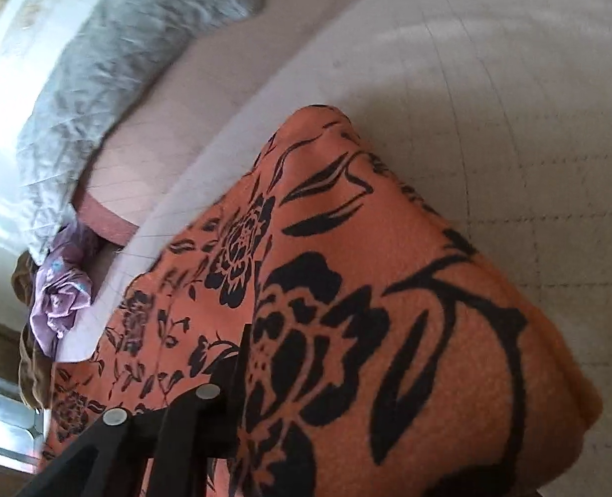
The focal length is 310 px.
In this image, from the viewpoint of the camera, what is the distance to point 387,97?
0.742ft

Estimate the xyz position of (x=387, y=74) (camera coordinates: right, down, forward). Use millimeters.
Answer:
(78, -156, 239)

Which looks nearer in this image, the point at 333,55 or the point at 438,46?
the point at 438,46

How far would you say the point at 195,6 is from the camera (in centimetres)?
31.3

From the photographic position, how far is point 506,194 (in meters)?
0.134

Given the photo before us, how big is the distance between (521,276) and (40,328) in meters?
0.785

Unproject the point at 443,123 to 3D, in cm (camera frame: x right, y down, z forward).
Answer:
(9.4, -8.3, 17.9)

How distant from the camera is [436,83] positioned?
0.643ft

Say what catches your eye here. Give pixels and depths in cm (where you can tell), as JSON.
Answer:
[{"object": "pillow", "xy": [130, 64], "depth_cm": 32.4}, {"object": "garment", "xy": [369, 323]}]

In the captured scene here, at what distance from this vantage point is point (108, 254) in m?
0.560

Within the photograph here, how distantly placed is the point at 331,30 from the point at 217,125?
0.774 ft

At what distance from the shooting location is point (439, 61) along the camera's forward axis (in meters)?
0.203

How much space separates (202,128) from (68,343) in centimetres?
53.2

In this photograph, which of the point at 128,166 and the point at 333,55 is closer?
the point at 333,55

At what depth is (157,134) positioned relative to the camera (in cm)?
43.2

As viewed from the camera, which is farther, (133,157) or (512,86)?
(133,157)

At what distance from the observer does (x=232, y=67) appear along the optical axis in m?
0.401

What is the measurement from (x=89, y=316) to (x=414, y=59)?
0.637 m
